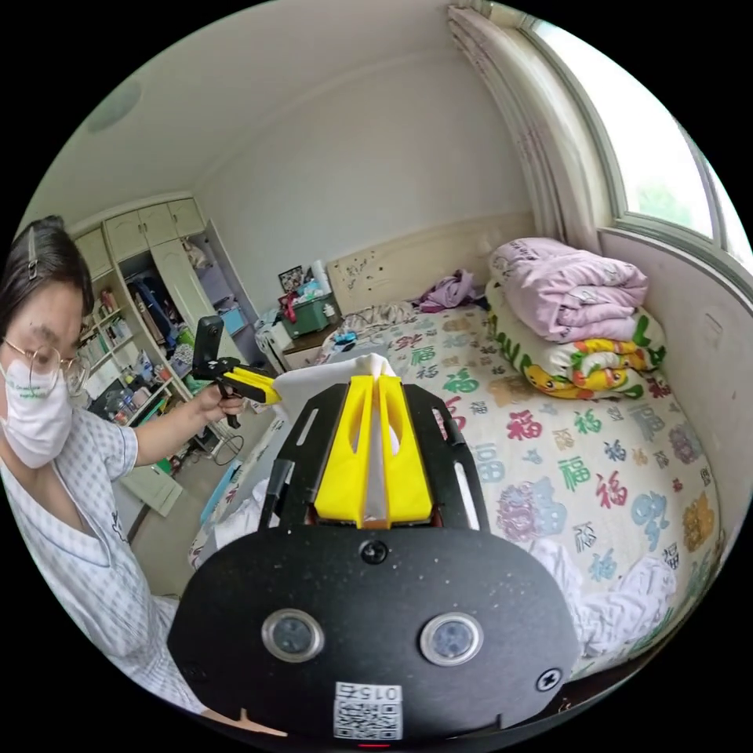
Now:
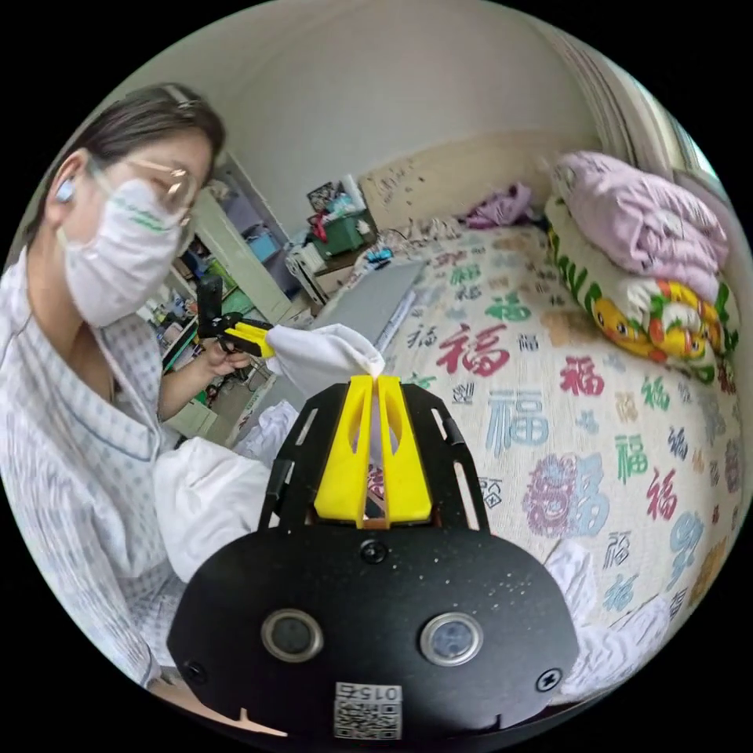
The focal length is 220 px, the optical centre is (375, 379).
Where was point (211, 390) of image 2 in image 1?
[175, 461]
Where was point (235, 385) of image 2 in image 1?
[200, 458]
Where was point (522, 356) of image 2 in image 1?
[476, 419]
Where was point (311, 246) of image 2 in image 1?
[280, 325]
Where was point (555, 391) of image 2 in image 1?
[505, 440]
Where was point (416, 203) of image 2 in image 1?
[377, 290]
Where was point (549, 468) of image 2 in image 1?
[510, 495]
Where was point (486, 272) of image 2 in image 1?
[440, 353]
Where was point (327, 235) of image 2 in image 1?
[296, 316]
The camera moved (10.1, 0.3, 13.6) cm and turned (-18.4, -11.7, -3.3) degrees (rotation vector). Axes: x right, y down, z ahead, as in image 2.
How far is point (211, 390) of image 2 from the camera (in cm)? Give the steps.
In image 1: (175, 461)
Lens distortion: too large to triangulate
Estimated depth ~ 226.1 cm
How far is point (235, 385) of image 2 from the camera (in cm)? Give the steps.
In image 1: (200, 458)
Lens distortion: too large to triangulate
Estimated depth ~ 220.8 cm
